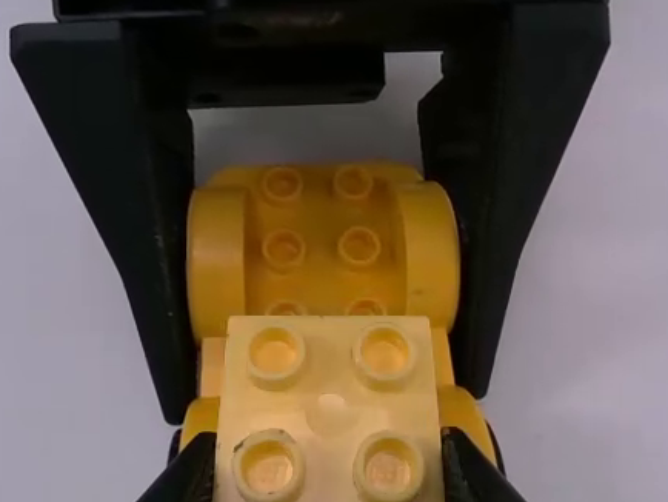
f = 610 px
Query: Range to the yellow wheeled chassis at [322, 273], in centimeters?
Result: roughly 12.6 cm
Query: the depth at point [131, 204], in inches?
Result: roughly 4.2 in
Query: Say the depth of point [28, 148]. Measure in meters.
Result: roughly 0.174 m
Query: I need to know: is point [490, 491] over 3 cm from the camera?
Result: yes
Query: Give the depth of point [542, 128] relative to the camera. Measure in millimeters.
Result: roughly 109 mm
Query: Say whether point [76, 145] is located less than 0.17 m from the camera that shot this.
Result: yes
